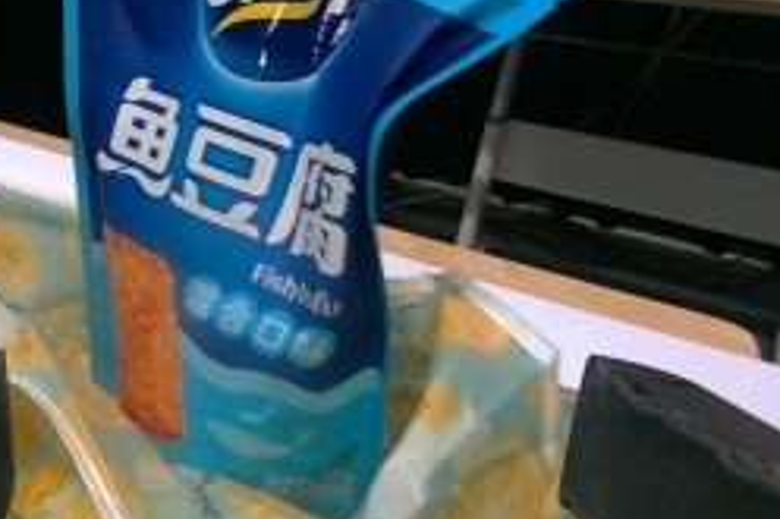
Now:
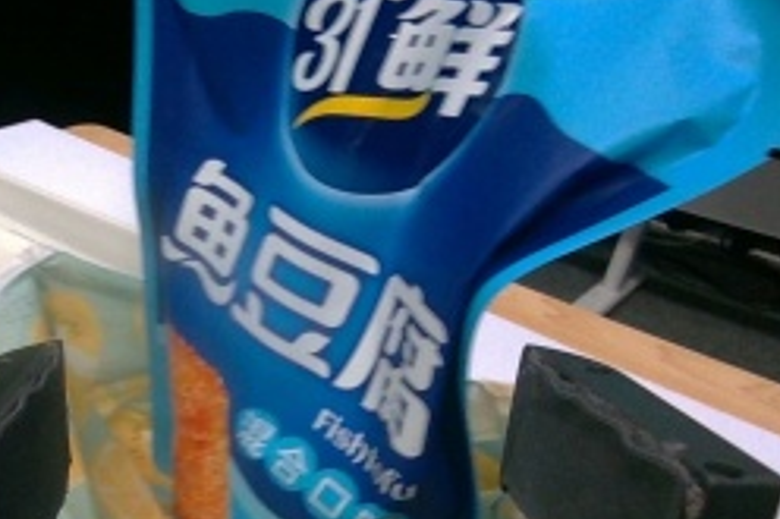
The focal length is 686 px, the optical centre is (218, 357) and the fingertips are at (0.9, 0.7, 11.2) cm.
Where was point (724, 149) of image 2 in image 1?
[530, 6]
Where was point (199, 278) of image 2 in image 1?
[136, 180]
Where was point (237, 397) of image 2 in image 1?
[182, 272]
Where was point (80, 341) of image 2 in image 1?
[18, 268]
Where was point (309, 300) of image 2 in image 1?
[238, 175]
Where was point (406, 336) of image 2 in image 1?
[321, 181]
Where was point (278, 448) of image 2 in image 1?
[223, 304]
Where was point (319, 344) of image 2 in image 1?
[249, 212]
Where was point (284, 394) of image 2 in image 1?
[224, 259]
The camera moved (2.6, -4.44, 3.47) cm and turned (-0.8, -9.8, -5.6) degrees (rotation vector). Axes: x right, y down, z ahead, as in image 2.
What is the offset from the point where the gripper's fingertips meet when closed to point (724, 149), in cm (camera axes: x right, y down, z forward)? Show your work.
Match in image 1: (530, 6)
Lens distortion: small
Corrected for the turn = (530, 6) rotated by (0.8, 9.8, 5.6) degrees = (727, -2)
Disparity in y = -2 - 149 = -151 px
Pixels from centre = -2 - 357 = -359 px
Depth = (focal length * move down - pixels from centre * move ahead) / disparity = (686 * (-4.44) - (-359) * 3.47) / (-151) = (-3045.84 - (-1245.73)) / (-151) = -1800.11 / (-151) = 11.9 cm
Right of the camera: about 8.9 cm
Down from the camera: about -3.7 cm
Offset = (right, down, depth) - fingertips = (8.9, -3.7, 11.9) - (0.9, 0.7, 11.2) = (8.0, -4.4, 0.7) cm
Between the fingers? no
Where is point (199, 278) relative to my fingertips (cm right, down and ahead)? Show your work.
Match in image 1: (136, 180)
Lens distortion: small
Corrected for the turn = (136, 180) rotated by (0.8, 9.8, 5.6) degrees = (272, 169)
Disparity in y = 169 - 278 = -109 px
Pixels from centre = 169 - 357 = -188 px
Depth = (focal length * move down - pixels from centre * move ahead) / disparity = (686 * (-4.44) - (-188) * 3.47) / (-109) = (-3045.84 - (-652.36)) / (-109) = -2393.48 / (-109) = 22.0 cm
Right of the camera = (x - centre x) * depth / focal length = (199 - 218) * 22.0 / 686 = -0.6 cm
Down from the camera = (y - centre y) * depth / focal length = (278 - 357) * 22.0 / 686 = -2.5 cm
Offset = (right, down, depth) - fingertips = (-0.6, -2.5, 22.0) - (0.9, 0.7, 11.2) = (-1.5, -3.2, 10.8) cm
Between the fingers? no
